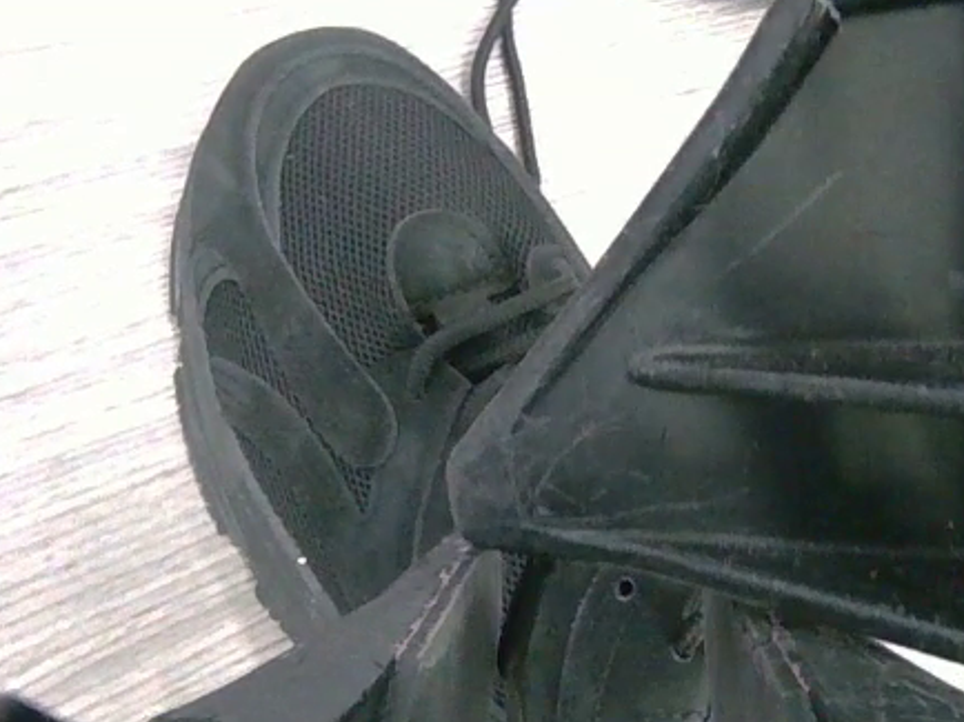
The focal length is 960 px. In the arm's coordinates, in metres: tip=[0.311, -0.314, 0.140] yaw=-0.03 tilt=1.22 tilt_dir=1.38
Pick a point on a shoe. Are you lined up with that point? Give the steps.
Shoe: pixel (376, 261)
Where the gripper would land if it went straight down: (594, 554)
Gap right in the picture ~ -0.030 m
Gap up in the picture ~ 0.069 m
Picture right, in the arm's axes = (cos(yaw), sin(yaw)) = (cos(-0.03), sin(-0.03)) = (1.000, -0.030)
Picture up, in the arm's axes = (-sin(yaw), cos(yaw)) = (0.030, 1.000)
Move = gap right * picture right + gap up * picture up = -0.030 * (1.000, -0.030) + 0.069 * (0.030, 1.000) = (-0.028, 0.070) m
New position = tip + move = (0.311, -0.314) + (-0.028, 0.070) = (0.283, -0.244) m
Distance to move = sqrt((-0.028)**2 + 0.070**2) = 0.075 m
Lined up (within 0.02 m)? 0.075 >= 0.02, so no
